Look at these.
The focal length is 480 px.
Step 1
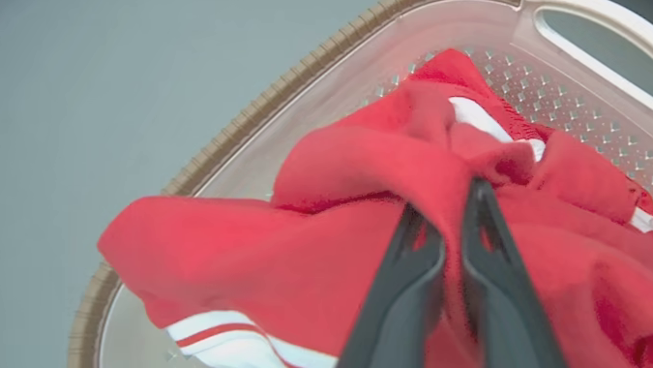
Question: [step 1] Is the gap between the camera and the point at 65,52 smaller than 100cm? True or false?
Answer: true

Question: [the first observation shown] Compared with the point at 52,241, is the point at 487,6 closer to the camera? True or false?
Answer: true

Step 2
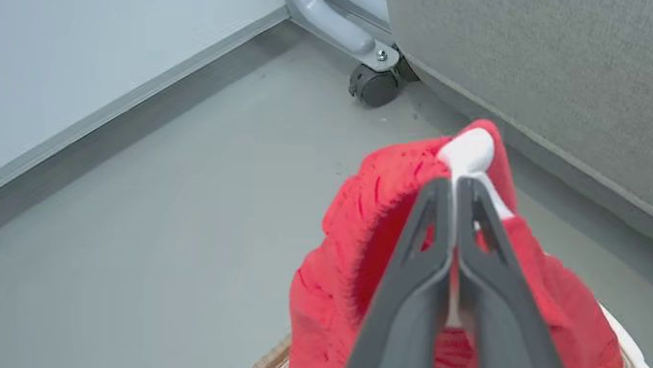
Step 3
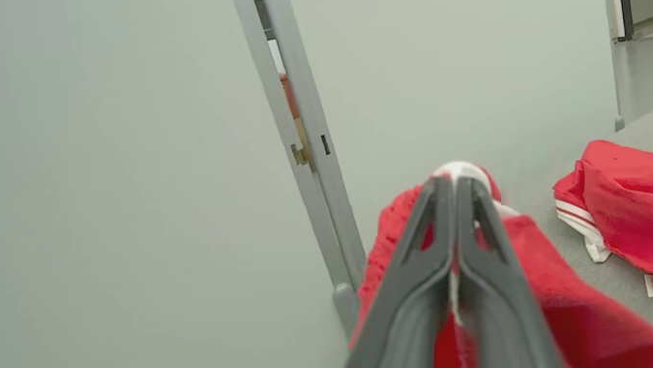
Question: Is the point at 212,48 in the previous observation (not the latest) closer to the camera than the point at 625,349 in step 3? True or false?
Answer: false

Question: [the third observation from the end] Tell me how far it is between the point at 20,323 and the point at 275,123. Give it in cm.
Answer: 33.6cm

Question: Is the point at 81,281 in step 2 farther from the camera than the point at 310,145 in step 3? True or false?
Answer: false

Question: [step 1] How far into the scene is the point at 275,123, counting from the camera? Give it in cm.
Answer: 26.5cm

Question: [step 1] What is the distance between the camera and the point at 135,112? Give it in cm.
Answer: 49.9cm

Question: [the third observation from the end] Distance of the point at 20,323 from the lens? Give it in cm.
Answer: 46.2cm

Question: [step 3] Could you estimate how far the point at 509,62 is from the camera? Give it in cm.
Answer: 100.9cm

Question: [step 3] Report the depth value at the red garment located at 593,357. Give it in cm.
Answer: 9.4cm

